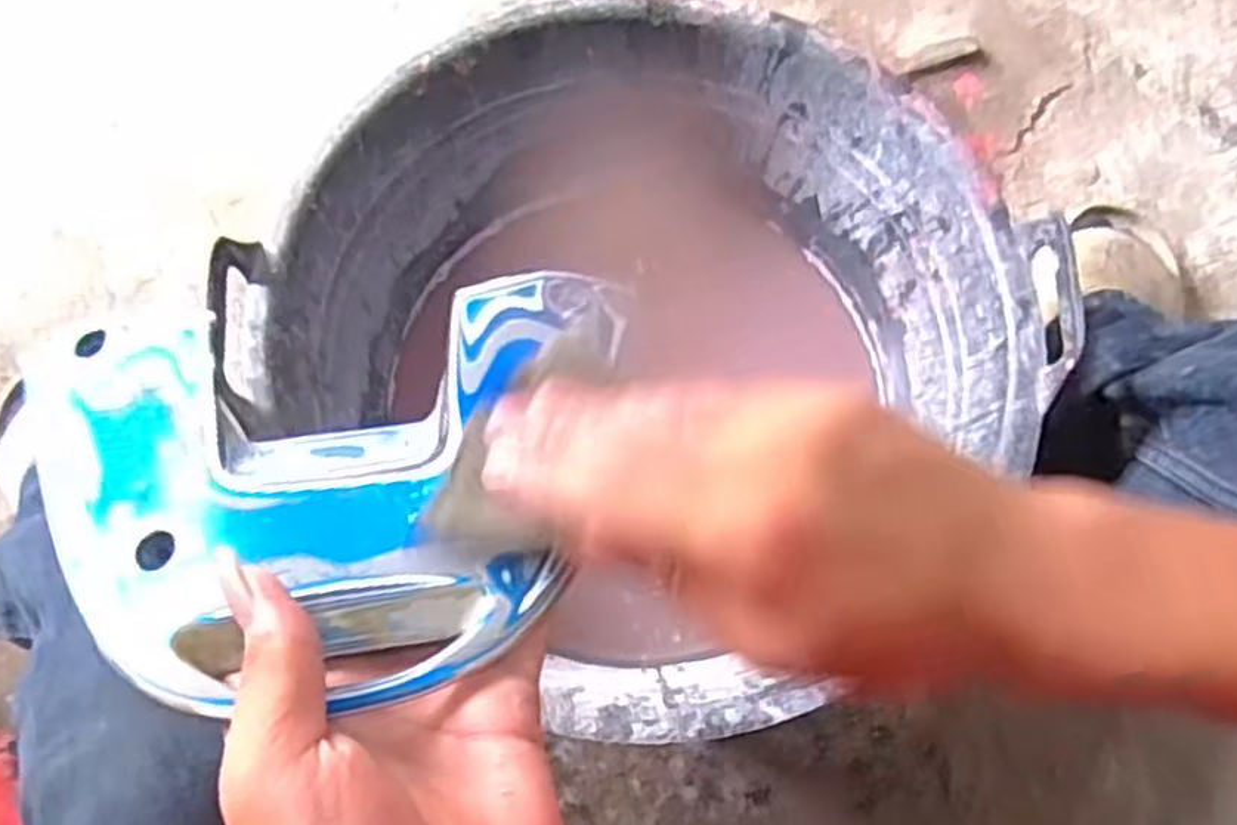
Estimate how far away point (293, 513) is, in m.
0.283
